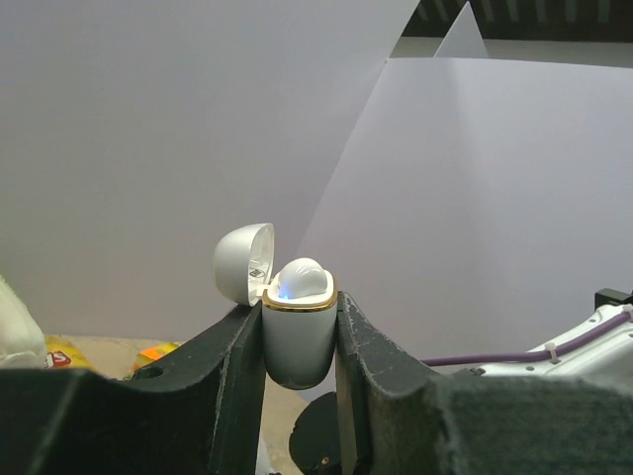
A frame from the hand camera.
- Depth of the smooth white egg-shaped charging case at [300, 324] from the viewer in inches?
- 4.3 in.
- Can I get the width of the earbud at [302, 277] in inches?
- 0.6 in.
